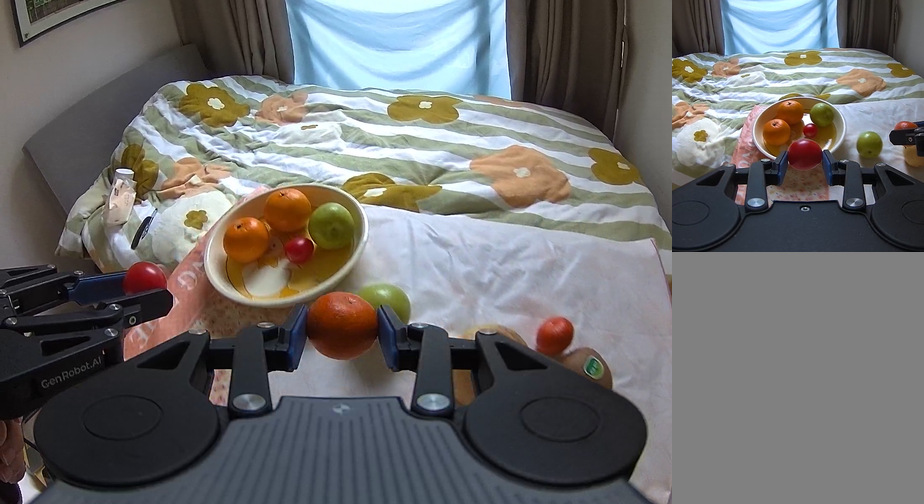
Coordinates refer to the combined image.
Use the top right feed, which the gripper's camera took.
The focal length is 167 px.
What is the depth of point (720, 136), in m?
0.633
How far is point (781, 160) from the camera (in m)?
0.121
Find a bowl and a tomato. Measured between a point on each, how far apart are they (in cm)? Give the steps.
Bowl: pixel (842, 122), depth ≈ 35.3 cm
Tomato: pixel (804, 154), depth ≈ 14.2 cm
Gap across the image ≈ 8.3 cm
Depth gap = 35.3 − 14.2 = 21.1 cm
Straight-line distance = √(gap across the image² + depth gap²) = √(8.3² + 21.1²) = 22.7 cm
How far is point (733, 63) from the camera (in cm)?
115.8
